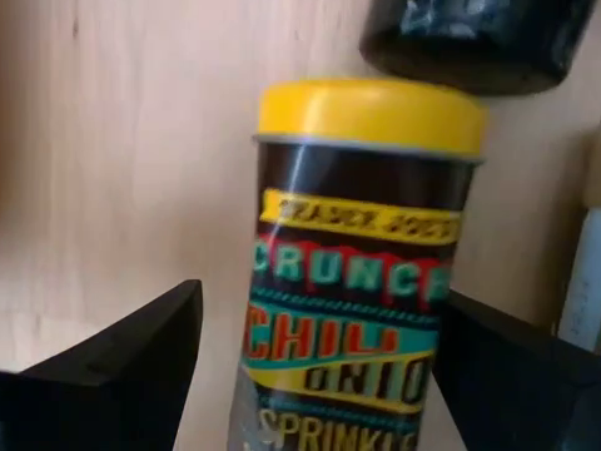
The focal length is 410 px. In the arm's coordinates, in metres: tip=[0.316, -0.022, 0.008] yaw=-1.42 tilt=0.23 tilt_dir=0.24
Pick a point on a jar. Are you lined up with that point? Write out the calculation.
Jar: pixel (322, 363)
Where the gripper would land: (300, 300)
Gap right in the image ≈ 0.002 m
Gap up in the image ≈ -0.002 m
Image right, in the arm's axes = (cos(yaw), sin(yaw)) = (cos(-1.42), sin(-1.42)) = (0.150, -0.989)
Image up, in the arm's axes = (-sin(yaw), cos(yaw)) = (0.989, 0.150)
Move = gap right * image right + gap up * image up = 0.002 * (0.150, -0.989) + (-0.002) * (0.989, 0.150) = (-0.002, -0.002) m
New position = tip + move = (0.316, -0.022) + (-0.002, -0.002) = (0.314, -0.024) m
Length of the move = sqrt((-0.002)^2 + (-0.002)^2) = 0.003 m
Lined up (within 0.02 m)? 0.003 < 0.02, so yes
